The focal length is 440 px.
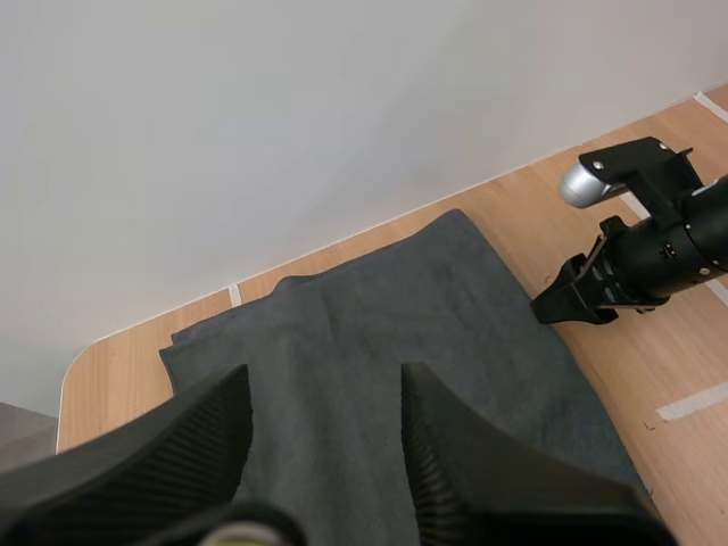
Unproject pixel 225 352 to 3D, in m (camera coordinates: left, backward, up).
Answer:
(0.162, -0.488, -0.089)

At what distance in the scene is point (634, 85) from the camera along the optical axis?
500mm

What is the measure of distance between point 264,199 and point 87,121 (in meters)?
0.17

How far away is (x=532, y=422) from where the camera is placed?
0.39m

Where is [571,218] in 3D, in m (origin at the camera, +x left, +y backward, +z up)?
(-0.224, -0.494, 0.060)

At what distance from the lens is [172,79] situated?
0.34 m

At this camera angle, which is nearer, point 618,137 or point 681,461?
point 681,461

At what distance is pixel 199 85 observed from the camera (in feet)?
1.14

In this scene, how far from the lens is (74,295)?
467 millimetres

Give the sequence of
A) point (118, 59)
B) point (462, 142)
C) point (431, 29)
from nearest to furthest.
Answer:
1. point (118, 59)
2. point (431, 29)
3. point (462, 142)

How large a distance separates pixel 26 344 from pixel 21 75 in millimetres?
327

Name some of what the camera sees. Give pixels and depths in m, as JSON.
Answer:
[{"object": "towel", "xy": [375, 364], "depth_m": 0.448}]

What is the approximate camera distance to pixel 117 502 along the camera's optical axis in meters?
0.07

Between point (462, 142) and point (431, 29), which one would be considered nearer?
point (431, 29)

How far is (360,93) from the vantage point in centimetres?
39.7

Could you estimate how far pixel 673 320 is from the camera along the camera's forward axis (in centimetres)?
41.1

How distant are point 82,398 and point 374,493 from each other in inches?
14.09

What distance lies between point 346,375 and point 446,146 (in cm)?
26.6
